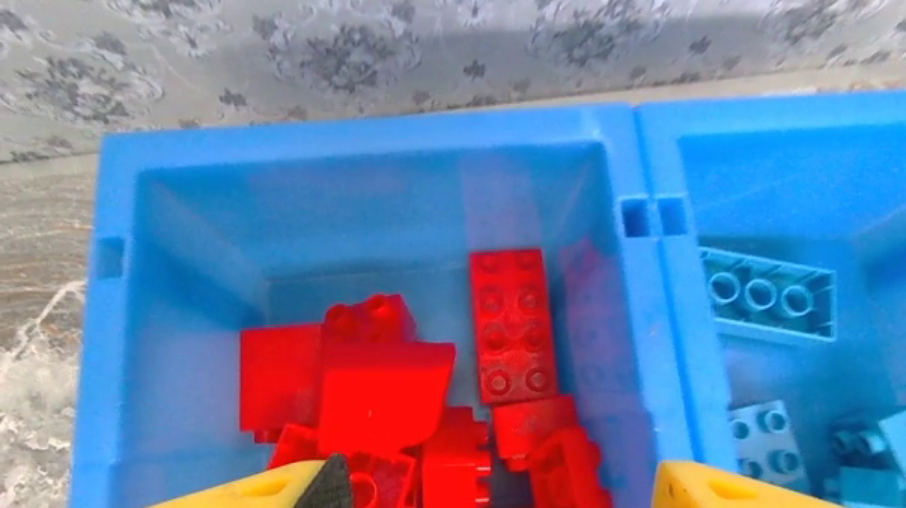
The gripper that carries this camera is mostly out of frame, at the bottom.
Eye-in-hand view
### Is the divider at (662, 346) positioned less than 2 inches from the arm's fingertips?
No.

### Give the distance from the end effector fingertips to the bright blue bin at (106, 361). Measure in inches. A rough figure will do.
4 inches.

